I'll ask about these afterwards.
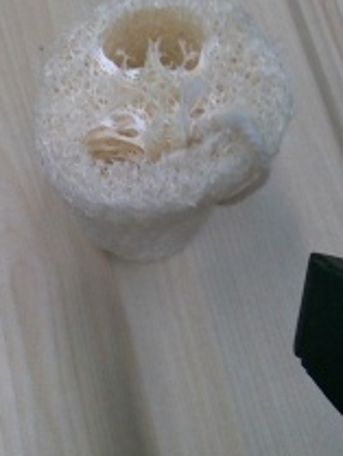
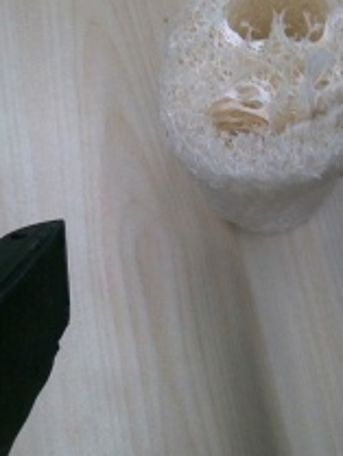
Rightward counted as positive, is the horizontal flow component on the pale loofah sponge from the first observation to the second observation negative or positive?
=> positive
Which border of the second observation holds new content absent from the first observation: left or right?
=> left
